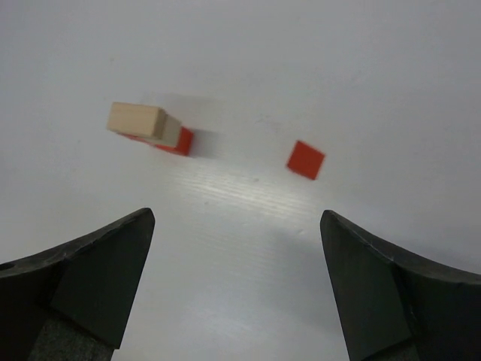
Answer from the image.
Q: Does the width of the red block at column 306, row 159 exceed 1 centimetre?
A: yes
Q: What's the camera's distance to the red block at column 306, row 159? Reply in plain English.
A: The camera is separated from the red block at column 306, row 159 by 30.6 centimetres.
